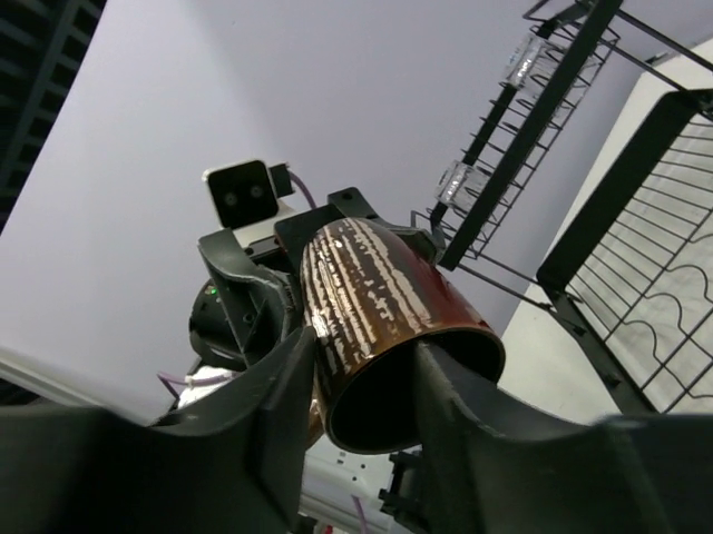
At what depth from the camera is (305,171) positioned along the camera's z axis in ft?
2.626

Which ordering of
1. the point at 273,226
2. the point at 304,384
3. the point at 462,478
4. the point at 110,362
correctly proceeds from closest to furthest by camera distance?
the point at 462,478
the point at 304,384
the point at 273,226
the point at 110,362

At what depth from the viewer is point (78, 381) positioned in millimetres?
845

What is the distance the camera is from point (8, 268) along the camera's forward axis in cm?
81.9

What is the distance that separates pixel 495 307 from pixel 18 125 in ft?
8.105

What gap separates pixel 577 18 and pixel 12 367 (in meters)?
1.062

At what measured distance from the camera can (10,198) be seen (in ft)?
7.387

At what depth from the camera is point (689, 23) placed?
2.178ft

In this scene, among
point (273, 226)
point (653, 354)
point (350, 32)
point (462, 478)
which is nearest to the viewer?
point (462, 478)

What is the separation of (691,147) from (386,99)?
0.472m

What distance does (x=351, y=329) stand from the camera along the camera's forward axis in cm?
14.0

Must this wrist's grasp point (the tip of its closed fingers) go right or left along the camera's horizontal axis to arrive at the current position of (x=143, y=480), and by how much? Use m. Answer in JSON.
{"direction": "left", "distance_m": 0.019}

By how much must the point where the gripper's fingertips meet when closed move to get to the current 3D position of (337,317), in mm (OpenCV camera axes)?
(-8, -3, -2)

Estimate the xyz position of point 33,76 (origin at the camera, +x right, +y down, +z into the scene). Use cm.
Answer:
(-160.9, -96.1, 210.2)

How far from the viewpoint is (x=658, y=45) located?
738 mm

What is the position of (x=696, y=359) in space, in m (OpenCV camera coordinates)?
(0.286, 0.074, 0.373)

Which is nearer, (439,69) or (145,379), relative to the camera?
(439,69)

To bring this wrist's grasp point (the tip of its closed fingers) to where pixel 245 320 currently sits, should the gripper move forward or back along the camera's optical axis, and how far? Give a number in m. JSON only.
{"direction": "forward", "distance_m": 0.083}

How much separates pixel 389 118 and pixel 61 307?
0.714 metres

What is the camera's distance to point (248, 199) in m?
0.296

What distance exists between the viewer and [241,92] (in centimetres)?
78.4

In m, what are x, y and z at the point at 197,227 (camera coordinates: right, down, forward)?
(-0.311, -0.086, 0.811)

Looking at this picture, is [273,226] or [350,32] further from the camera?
[350,32]

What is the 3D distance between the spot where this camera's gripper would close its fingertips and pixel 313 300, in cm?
2.5

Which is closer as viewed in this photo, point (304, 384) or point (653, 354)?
point (304, 384)

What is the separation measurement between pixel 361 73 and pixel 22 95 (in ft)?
7.093

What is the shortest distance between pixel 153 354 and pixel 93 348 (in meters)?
0.117
